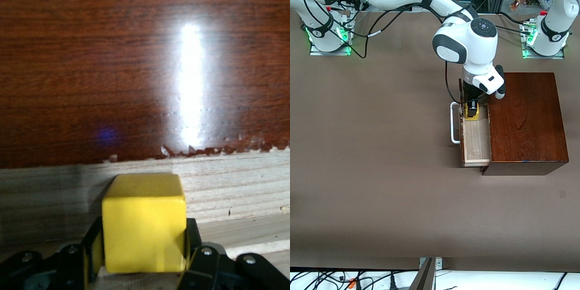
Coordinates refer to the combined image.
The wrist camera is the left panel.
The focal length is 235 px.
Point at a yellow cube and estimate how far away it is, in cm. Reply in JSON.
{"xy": [144, 223], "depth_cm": 13.6}
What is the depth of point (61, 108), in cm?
8.7
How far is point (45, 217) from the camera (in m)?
0.18
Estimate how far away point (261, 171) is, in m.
0.21
